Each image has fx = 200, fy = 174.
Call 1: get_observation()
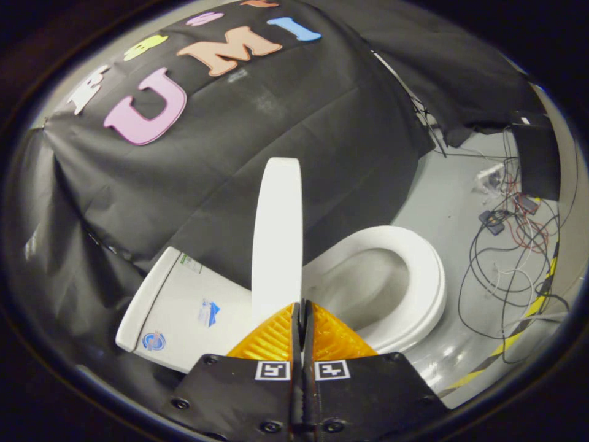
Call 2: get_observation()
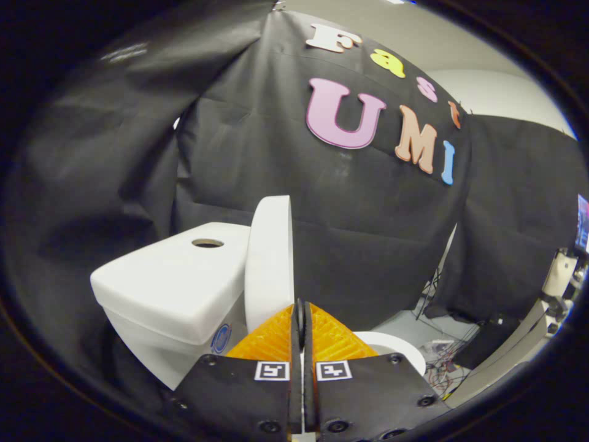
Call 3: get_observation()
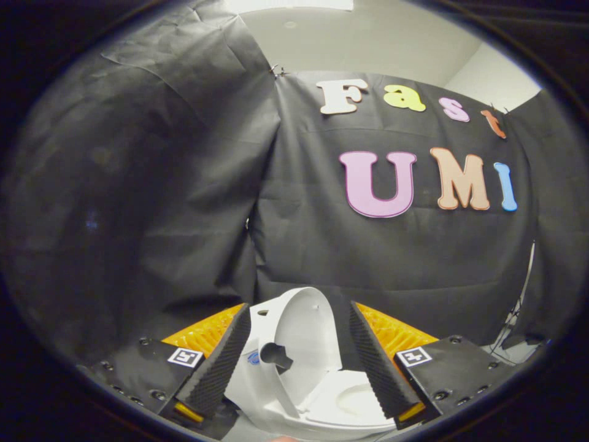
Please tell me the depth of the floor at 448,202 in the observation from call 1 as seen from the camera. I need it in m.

Approx. 0.785 metres.

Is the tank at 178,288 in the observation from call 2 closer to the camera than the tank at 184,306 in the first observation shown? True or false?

True.

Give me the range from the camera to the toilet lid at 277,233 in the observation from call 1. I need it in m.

Approx. 0.145 metres.

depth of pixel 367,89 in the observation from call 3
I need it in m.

Approx. 0.803 metres.

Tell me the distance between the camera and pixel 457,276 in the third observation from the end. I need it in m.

Approx. 0.534 metres.

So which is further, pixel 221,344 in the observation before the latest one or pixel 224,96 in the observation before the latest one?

Pixel 224,96 in the observation before the latest one.

